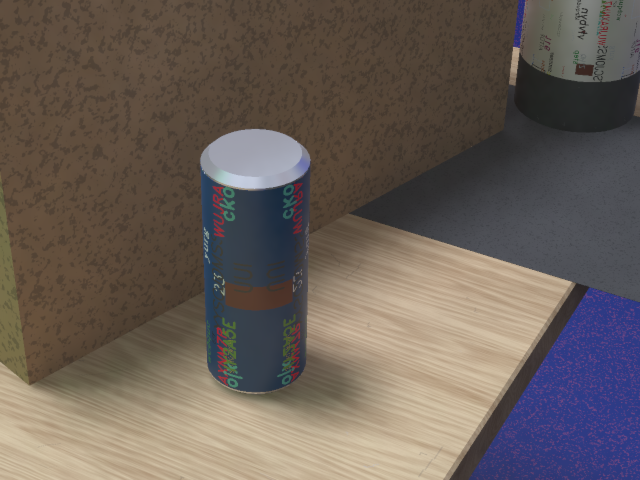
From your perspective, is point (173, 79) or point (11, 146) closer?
point (11, 146)

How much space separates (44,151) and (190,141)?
9.5 cm

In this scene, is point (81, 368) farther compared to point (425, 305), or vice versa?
point (425, 305)

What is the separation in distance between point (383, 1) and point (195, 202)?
0.543 ft

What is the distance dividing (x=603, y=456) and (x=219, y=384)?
37.07 inches

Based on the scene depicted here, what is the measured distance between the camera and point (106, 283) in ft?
2.271

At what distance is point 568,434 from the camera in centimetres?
155.7

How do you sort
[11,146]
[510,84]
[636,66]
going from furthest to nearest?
[510,84] → [636,66] → [11,146]

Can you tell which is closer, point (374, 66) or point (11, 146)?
point (11, 146)

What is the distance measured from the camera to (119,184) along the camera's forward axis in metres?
0.668

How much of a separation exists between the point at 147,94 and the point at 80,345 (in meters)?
0.143

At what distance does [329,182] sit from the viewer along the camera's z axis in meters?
0.797

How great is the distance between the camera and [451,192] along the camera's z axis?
0.849 m

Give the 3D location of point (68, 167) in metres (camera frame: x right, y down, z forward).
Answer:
(-0.123, -0.036, 0.638)

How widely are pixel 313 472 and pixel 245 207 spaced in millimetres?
135

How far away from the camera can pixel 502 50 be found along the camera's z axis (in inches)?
34.46

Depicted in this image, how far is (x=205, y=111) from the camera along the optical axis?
69.1cm

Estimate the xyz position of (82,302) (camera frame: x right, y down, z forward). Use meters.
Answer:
(-0.125, 0.033, 0.685)

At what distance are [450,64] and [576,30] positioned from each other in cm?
10.1

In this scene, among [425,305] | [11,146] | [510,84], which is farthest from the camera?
[510,84]

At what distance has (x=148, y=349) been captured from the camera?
27.95 inches

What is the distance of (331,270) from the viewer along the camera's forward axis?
2.542ft

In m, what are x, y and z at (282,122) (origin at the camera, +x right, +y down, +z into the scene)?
(-0.021, -0.067, 0.741)
